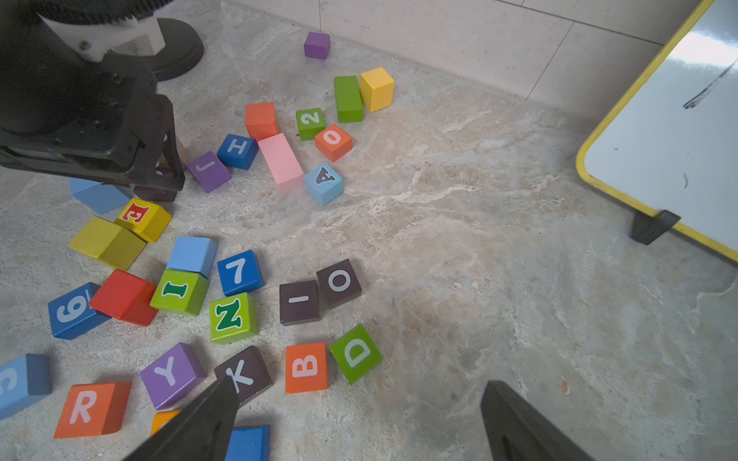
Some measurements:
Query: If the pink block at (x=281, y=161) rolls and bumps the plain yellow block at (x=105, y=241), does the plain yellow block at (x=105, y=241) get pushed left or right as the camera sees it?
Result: Left.
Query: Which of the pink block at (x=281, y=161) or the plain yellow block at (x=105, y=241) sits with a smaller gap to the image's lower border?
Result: The plain yellow block.
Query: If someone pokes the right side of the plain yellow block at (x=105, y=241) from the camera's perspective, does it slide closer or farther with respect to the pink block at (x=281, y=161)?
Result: Farther.
